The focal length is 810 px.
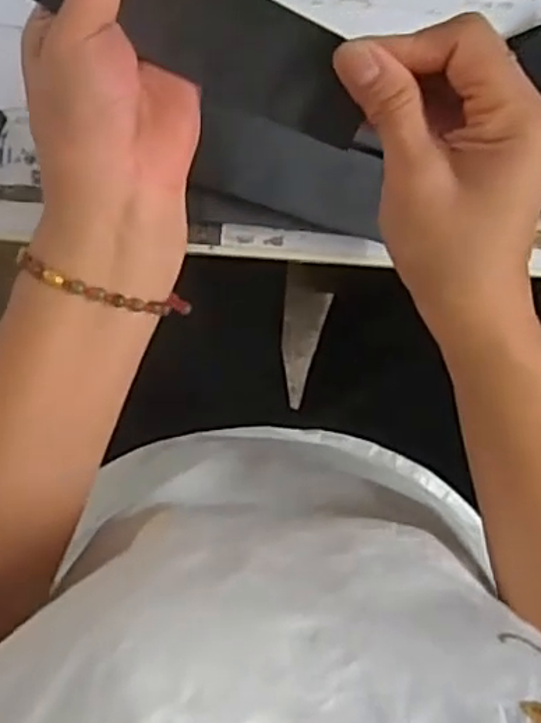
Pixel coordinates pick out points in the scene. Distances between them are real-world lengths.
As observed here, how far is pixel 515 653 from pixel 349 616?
2.04 inches

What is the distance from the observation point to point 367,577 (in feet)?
0.972

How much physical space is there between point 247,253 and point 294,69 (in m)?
0.182

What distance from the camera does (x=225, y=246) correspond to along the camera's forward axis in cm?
49.1

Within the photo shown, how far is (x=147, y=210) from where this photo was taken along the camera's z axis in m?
0.323

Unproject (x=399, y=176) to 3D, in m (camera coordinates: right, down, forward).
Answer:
(0.049, -0.071, 0.307)

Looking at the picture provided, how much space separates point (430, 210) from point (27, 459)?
0.630 feet

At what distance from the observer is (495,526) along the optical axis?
37.6 centimetres

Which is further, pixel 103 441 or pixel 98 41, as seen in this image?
pixel 103 441

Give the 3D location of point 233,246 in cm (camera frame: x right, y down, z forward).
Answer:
(-2.3, -7.1, 49.2)

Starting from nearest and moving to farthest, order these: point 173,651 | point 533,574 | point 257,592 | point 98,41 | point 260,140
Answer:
point 173,651, point 257,592, point 98,41, point 533,574, point 260,140

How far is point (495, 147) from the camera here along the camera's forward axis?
0.292 meters

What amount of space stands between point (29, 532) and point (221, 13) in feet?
0.763

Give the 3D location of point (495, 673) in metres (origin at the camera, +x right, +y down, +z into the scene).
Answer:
(0.067, 0.093, 0.258)

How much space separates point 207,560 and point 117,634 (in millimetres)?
51

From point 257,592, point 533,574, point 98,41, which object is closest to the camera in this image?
point 257,592

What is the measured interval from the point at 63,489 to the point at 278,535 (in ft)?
0.322

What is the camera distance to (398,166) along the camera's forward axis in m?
0.306

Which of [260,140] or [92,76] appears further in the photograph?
[260,140]

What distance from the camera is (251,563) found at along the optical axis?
0.293 meters

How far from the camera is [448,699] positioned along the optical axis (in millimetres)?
247

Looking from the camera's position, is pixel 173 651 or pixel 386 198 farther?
pixel 386 198

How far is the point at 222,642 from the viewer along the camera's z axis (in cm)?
24.8
